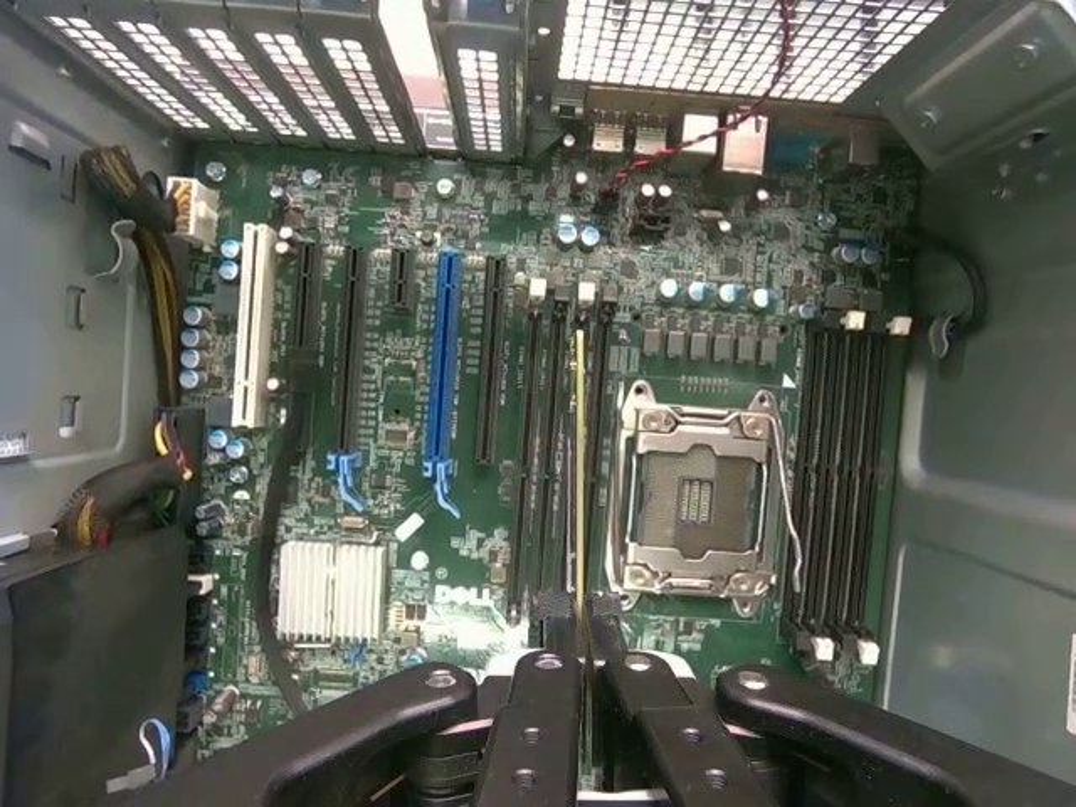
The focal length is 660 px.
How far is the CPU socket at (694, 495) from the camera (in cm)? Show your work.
Real span ≈ 8.3 cm
Edges: (686, 594), (702, 408)
Span in the image = √((702 − 686)² + (594 − 408)²) = 187 px
Distance = focal length × real span / span in the image = 660 × 8.3 / 187 = 29.3 cm
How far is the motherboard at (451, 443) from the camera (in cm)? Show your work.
Real span ≈ 30.6 cm
Edges: (207, 448), (894, 435)
Span in the image = √((894 − 207)² + (448 − 435)²) = 687 px
Distance = focal length × real span / span in the image = 660 × 30.6 / 687 = 29.4 cm
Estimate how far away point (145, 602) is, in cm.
24.1
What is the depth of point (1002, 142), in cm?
21.8
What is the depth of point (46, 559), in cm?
20.4
